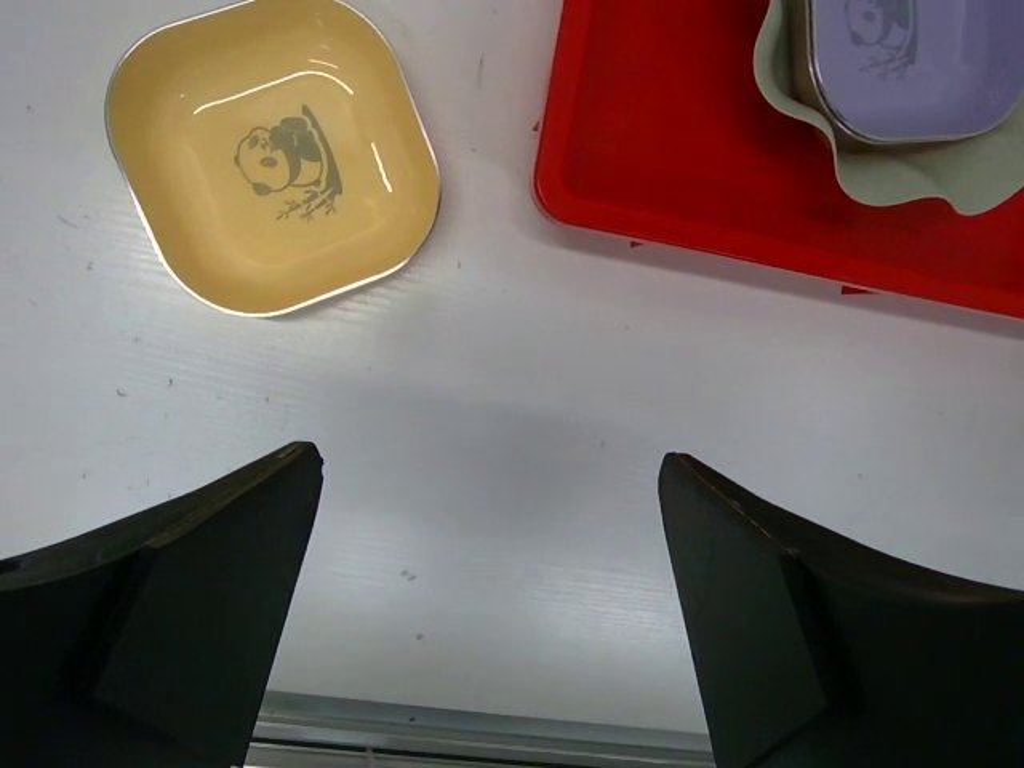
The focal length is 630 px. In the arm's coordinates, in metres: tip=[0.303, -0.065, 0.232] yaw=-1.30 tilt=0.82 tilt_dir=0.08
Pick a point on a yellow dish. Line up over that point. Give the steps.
Yellow dish: at (268, 140)
Going straight down, the gripper lands at: (427, 385)
Error right in the picture: about -0.085 m
Error up in the picture: about 0.132 m
Picture right, in the arm's axes = (cos(yaw), sin(yaw)) = (cos(-1.30), sin(-1.30)) = (0.267, -0.964)
Picture up, in the arm's axes = (-sin(yaw), cos(yaw)) = (0.964, 0.267)
Move = error right * picture right + error up * picture up = -0.085 * (0.267, -0.964) + 0.132 * (0.964, 0.267) = (0.105, 0.117) m
Goal = tip + move = (0.303, -0.065) + (0.105, 0.117) = (0.408, 0.052) m
Length of the move = sqrt(0.105^2 + 0.117^2) = 0.157 m
Lined up before the move (within 0.02 m)? 0.157 >= 0.02, so no
